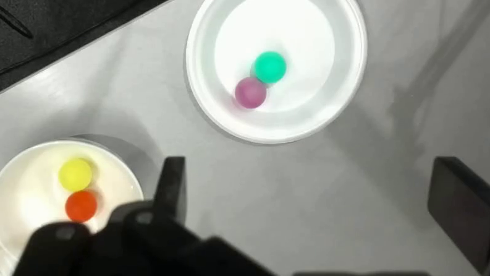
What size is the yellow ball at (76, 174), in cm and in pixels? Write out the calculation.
Physical size ≈ 4.0 cm
Edges: (61, 182), (91, 167)
Apparent size = √((91 − 61)² + (182 − 167)²) = 34 px
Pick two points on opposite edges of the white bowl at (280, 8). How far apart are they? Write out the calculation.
Physical size ≈ 22.1 cm
Edges: (186, 52), (366, 52)
Apparent size = 366 − 186 = 180 px
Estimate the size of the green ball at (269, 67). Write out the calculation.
Physical size ≈ 3.8 cm
Edges: (258, 78), (281, 56)
Apparent size = √((281 − 258)² + (78 − 56)²) = 32 px
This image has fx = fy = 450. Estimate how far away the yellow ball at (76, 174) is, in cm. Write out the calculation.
Distance = focal length × physical size ÷ apparent size = 450 × 4.0 ÷ 34 = 52.9 cm
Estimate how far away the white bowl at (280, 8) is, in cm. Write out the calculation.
Distance = focal length × physical size ÷ apparent size = 450 × 22.1 ÷ 180 = 55.2 cm
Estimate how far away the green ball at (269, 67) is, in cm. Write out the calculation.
Distance = focal length × physical size ÷ apparent size = 450 × 3.8 ÷ 32 = 53.4 cm
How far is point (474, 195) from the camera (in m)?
0.13
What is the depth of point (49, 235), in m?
0.11
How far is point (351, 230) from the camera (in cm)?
65.7
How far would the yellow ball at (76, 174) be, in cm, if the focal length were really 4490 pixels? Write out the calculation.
Distance = focal length × physical size ÷ apparent size = 4490 × 4.0 ÷ 34 = 528.2 cm
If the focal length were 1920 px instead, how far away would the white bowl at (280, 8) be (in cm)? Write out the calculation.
Distance = focal length × physical size ÷ apparent size = 1920 × 22.1 ÷ 180 = 235.7 cm
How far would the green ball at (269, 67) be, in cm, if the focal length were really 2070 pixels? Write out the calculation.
Distance = focal length × physical size ÷ apparent size = 2070 × 3.8 ÷ 32 = 245.8 cm
